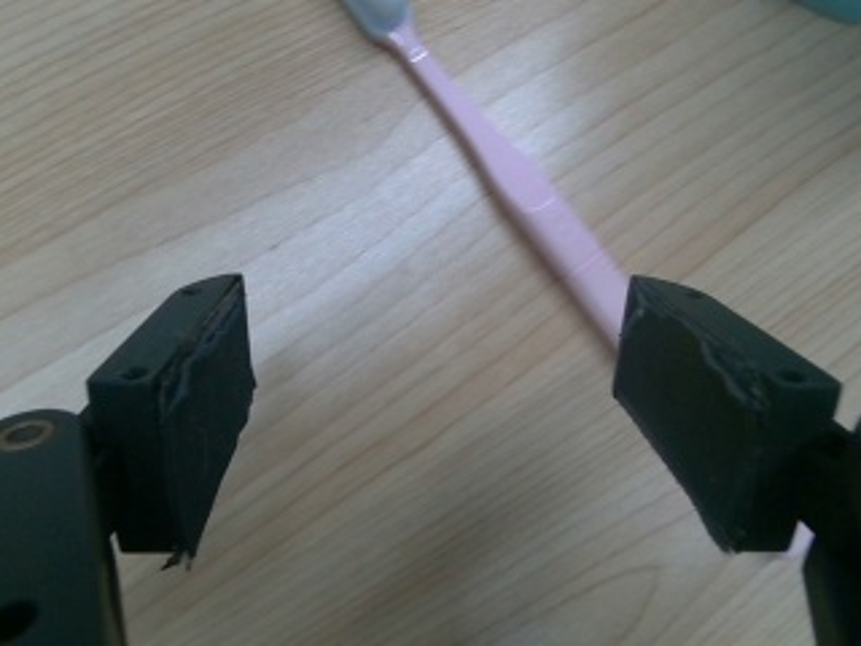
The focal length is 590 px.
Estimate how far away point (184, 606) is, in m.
0.127
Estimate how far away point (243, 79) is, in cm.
14.3
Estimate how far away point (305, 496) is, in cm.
13.3
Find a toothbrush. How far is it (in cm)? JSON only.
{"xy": [528, 189], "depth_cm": 14.7}
